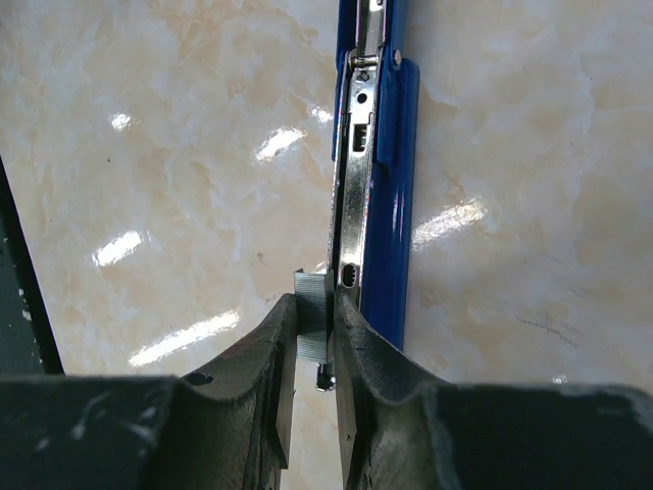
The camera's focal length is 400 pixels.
Of the pair the surface at x=39, y=74 and the surface at x=286, y=473, the one farther out is the surface at x=39, y=74.
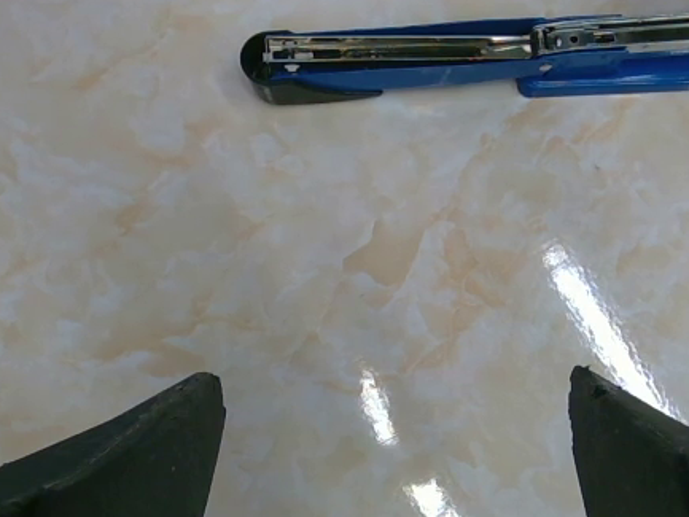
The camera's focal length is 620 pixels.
Of the pair the surface at x=581, y=449 and the surface at x=659, y=37, the one farther out is the surface at x=659, y=37.
